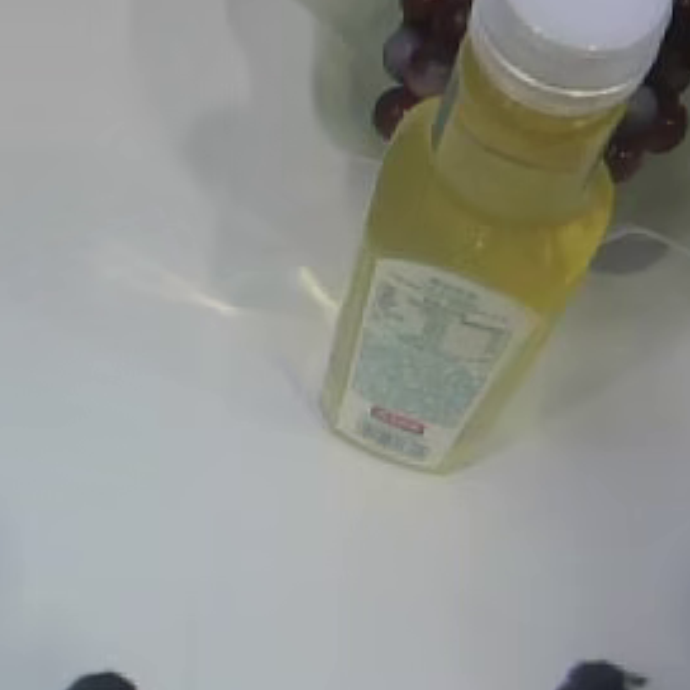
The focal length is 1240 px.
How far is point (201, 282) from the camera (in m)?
0.454
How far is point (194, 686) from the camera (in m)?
0.395
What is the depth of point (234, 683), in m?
0.397
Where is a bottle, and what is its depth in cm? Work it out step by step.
Location: (493, 201)
Edge pixels: (390, 151), (606, 223)
Span in the image = sqrt((606 - 390)^2 + (223 - 151)^2) = 228 px
Actual span ≈ 5.9 cm
Depth = focal length * actual span / span in the image = 1240 * 5.9 / 228 = 32.1 cm
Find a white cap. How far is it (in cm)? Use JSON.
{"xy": [572, 1], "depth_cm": 25.8}
